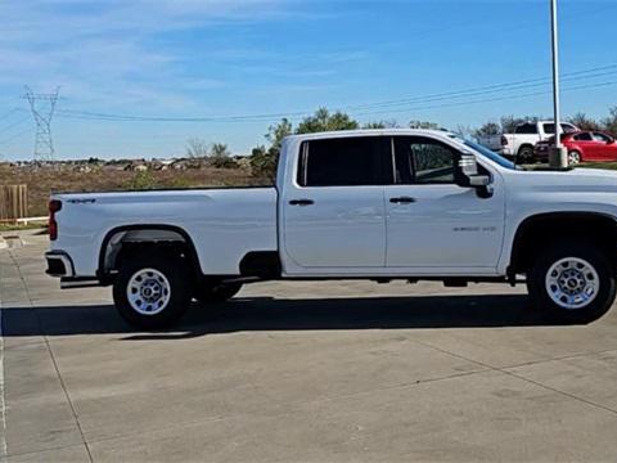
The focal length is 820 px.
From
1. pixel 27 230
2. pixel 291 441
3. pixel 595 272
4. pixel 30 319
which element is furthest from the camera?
pixel 27 230

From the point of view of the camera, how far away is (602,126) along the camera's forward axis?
64131mm

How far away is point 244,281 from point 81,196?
2.08 metres

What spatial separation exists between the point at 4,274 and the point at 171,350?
1027cm

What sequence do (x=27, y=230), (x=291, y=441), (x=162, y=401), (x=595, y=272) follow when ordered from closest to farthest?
1. (x=291, y=441)
2. (x=162, y=401)
3. (x=595, y=272)
4. (x=27, y=230)

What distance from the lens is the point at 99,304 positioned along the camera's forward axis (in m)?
12.1

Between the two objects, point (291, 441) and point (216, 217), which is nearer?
point (291, 441)

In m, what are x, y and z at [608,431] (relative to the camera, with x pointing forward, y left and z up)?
(5.12, -1.90, -1.27)

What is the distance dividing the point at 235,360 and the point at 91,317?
152 inches

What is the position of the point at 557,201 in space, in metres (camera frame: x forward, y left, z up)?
(8.34, -2.56, 0.31)

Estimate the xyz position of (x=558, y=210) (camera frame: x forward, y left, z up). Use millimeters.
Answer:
(8323, -2566, 218)

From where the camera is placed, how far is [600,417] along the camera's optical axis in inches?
213

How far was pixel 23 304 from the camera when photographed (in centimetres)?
1249

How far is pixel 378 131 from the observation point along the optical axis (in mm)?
9121

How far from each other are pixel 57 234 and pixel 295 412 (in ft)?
15.1

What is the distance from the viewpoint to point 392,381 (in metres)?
6.62

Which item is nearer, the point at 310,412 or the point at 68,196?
the point at 310,412

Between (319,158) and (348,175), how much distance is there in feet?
1.32

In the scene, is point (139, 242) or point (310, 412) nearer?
point (310, 412)

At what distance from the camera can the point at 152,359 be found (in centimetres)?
798

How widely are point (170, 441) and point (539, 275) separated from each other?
15.3 feet

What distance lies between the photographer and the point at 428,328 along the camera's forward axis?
28.6ft

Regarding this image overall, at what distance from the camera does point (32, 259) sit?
70.2 feet
